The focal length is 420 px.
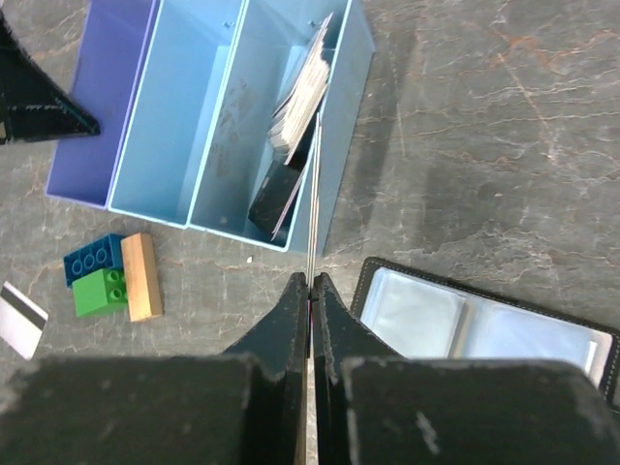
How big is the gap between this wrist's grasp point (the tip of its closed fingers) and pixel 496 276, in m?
0.163

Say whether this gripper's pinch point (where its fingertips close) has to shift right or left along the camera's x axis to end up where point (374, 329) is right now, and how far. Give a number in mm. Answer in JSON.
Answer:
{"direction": "right", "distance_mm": 42}

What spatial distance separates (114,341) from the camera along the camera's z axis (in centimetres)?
38.6

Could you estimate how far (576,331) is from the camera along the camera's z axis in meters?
0.233

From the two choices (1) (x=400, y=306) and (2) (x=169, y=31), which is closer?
(1) (x=400, y=306)

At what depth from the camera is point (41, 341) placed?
0.427 meters

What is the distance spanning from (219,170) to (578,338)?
0.795 feet

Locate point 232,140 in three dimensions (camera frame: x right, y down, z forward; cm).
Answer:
(-5.4, -6.3, 29.1)

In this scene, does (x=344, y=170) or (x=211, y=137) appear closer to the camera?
(x=211, y=137)

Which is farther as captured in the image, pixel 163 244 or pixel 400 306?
pixel 163 244

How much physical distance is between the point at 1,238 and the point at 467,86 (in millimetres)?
509

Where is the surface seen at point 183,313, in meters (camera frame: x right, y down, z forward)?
(-0.108, 0.069, 0.358)

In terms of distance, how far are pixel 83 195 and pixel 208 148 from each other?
0.492 feet

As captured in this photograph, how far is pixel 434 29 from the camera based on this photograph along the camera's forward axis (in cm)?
30.2

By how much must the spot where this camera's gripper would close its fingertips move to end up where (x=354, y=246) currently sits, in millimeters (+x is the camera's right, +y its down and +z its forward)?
(32, -7, 155)

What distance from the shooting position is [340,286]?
0.997 feet

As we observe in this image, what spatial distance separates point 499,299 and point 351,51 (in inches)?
7.19

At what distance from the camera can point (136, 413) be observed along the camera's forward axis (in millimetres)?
31

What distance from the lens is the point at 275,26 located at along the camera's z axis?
30.7 cm

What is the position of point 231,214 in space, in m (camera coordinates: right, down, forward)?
(-0.058, -0.013, 0.307)

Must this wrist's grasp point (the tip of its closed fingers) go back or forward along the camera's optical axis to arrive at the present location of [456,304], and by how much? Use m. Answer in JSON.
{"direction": "forward", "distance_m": 0.110}

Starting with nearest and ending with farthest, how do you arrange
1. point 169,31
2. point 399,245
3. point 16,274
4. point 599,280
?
point 599,280 < point 399,245 < point 169,31 < point 16,274

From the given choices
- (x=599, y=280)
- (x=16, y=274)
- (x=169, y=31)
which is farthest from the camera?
(x=16, y=274)

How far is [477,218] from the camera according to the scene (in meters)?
0.272

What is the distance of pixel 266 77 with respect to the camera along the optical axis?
31.7cm

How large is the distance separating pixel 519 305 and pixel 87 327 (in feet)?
1.233

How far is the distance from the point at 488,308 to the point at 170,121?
270 millimetres
